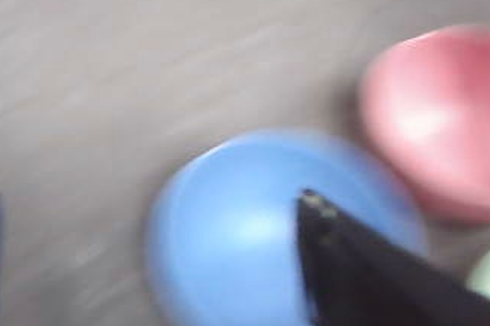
Tell me how far into the scene the blue bowl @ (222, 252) sits, measured from the camera. Use mm. Roughly is fine.
Answer: 472
Tell me whether the blue bowl is above or below the gripper axis in the wrist view, and how far. Use mm. Roughly is fine.
Answer: down: 207
how much left or right till im lined up with the blue bowl
Use mm. Roughly is fine.
Answer: right: 51
